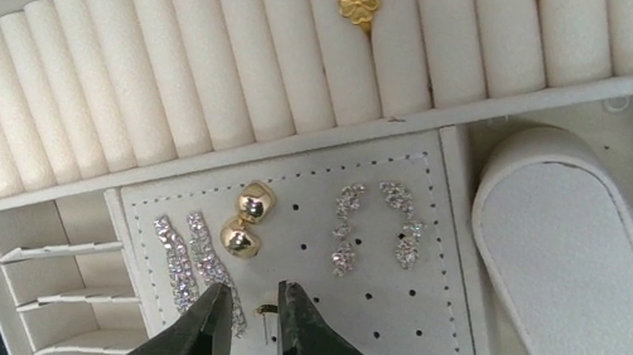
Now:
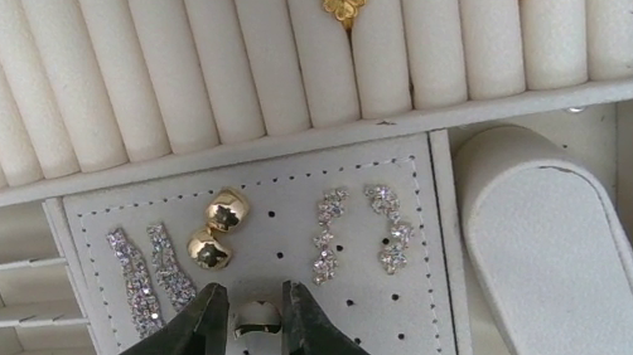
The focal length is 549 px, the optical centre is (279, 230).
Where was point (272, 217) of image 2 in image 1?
[297, 210]
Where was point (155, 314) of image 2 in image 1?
[193, 296]
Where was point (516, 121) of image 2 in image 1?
[544, 120]
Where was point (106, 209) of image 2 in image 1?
[155, 199]
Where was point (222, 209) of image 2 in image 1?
[251, 201]
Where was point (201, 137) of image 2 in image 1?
[236, 135]
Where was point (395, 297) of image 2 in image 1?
[412, 293]
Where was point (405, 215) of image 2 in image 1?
[419, 211]
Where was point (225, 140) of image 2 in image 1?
[258, 138]
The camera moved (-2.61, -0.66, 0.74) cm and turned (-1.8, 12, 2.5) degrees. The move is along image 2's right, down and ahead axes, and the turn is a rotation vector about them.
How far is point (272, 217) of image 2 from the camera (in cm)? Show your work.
Same point in image 1: (297, 210)
Lens distortion: small
With the camera's turn undone = (297, 210) rotated by (1.8, -12, -2.5) degrees = (180, 194)
Disparity in x = 180 - 272 = -92 px
Pixels from centre = 180 - 279 = -99 px
Depth = (focal length * move right - pixels from centre * move ahead) / disparity = (549 * (-2.61) - (-99) * 0.74) / (-92) = (-1432.89 - (-73.26)) / (-92) = -1359.63 / (-92) = 14.8 cm
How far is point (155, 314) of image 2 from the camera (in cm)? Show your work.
Same point in image 1: (193, 296)
Lens distortion: small
With the camera's turn undone = (193, 296) rotated by (1.8, -12, -2.5) degrees = (73, 288)
Disparity in x = 73 - 155 = -82 px
Pixels from centre = 73 - 279 = -206 px
Depth = (focal length * move right - pixels from centre * move ahead) / disparity = (549 * (-2.61) - (-206) * 0.74) / (-82) = (-1432.89 - (-152.44)) / (-82) = -1280.45 / (-82) = 15.6 cm
